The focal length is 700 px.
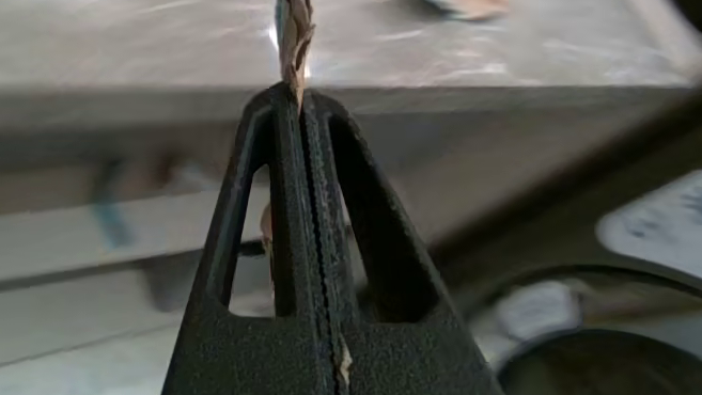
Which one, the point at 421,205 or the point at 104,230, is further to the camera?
the point at 421,205

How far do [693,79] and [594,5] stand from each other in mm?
140

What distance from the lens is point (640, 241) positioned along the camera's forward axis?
2.627ft

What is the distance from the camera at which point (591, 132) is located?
0.824 meters

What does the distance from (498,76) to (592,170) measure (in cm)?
37.8

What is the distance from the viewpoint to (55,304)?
1.045m

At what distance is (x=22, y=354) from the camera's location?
39.13 inches

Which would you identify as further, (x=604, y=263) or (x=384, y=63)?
(x=604, y=263)

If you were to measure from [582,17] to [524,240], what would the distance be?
33.0cm

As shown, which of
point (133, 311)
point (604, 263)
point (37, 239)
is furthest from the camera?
point (133, 311)

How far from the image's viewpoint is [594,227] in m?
0.837

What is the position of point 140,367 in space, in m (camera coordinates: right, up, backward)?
(-0.344, -0.278, -1.113)

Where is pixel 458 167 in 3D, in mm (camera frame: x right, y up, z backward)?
(138, 42, -953)

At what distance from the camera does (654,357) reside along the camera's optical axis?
81.6cm

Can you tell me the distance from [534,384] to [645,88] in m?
0.406

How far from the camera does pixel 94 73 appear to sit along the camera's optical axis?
11.72 inches

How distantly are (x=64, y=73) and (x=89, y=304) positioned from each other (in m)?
0.878

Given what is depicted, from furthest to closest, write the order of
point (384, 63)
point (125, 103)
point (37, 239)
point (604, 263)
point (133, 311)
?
point (133, 311), point (604, 263), point (37, 239), point (384, 63), point (125, 103)

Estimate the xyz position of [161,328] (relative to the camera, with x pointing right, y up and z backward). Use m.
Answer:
(-0.320, -0.221, -1.157)

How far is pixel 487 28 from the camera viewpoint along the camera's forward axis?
54.8cm

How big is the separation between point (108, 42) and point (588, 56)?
17.93 inches

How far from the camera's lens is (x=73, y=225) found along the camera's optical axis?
2.293 feet

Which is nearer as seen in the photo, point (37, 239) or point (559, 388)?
point (37, 239)
